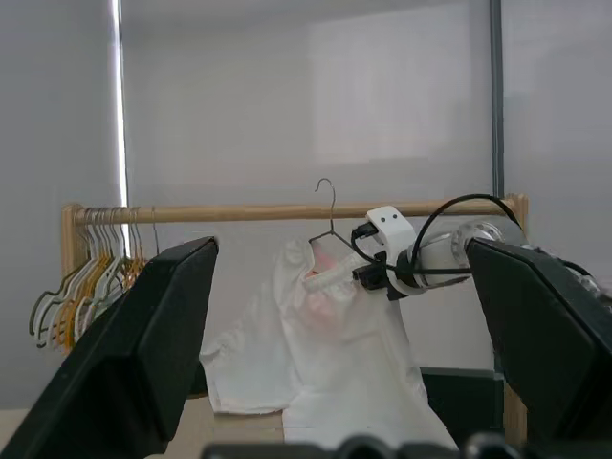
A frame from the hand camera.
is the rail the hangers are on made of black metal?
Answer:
no, it's light wood
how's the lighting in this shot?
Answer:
it's fairly dim and grey, with a bright strip of light coming in on the left.
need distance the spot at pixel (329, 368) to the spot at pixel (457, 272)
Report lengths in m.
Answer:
approximately 0.312 metres
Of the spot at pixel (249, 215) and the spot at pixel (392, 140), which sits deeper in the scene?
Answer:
the spot at pixel (392, 140)
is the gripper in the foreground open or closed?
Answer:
it's open, with a wide gap between the two dark fingers.
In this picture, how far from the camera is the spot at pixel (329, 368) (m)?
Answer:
approximately 0.606 metres
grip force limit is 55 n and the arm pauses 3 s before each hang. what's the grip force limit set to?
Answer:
the grip force limit is 55 n.
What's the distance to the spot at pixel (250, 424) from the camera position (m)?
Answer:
approximately 0.563 metres
